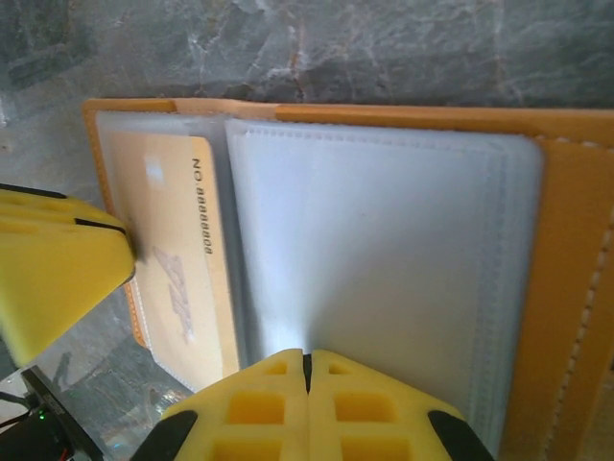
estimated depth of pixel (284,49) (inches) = 3
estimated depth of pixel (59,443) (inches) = 16
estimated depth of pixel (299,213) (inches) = 3
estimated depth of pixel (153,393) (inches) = 8
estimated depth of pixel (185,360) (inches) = 5
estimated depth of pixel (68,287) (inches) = 4
